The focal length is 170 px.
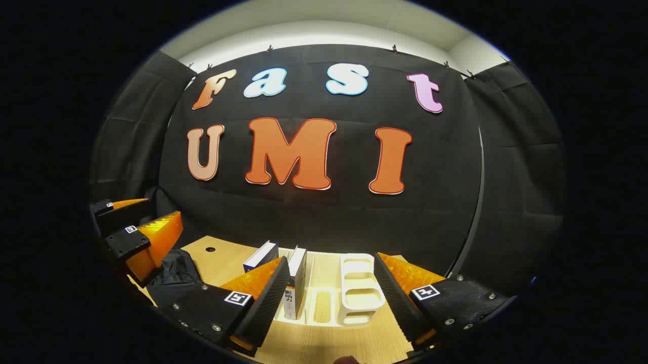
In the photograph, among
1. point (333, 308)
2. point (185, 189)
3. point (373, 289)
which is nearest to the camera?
point (373, 289)

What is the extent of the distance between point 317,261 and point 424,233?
21.26 inches

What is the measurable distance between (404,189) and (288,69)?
804 mm

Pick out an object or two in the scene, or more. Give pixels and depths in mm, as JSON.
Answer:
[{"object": "white plastic bookshelf", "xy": [357, 296], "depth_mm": 285}, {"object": "pale wooden table", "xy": [222, 268], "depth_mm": 485}]

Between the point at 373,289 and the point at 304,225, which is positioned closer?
the point at 373,289

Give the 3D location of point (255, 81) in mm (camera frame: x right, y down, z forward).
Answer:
(-329, -575, 575)

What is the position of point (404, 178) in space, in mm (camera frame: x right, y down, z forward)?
(319, -41, 595)

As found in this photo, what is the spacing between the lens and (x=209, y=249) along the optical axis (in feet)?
1.974

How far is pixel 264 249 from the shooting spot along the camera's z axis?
1.128 ft

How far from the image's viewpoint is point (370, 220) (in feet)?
2.132

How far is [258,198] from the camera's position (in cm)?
65.1

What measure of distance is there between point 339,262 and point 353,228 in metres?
0.259

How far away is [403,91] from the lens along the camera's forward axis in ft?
1.752

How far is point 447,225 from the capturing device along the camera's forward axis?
2.059 feet

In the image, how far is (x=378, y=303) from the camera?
0.251m

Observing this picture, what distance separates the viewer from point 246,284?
86 millimetres

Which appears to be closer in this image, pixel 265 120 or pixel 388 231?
pixel 265 120

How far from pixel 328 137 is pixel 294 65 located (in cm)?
46.8
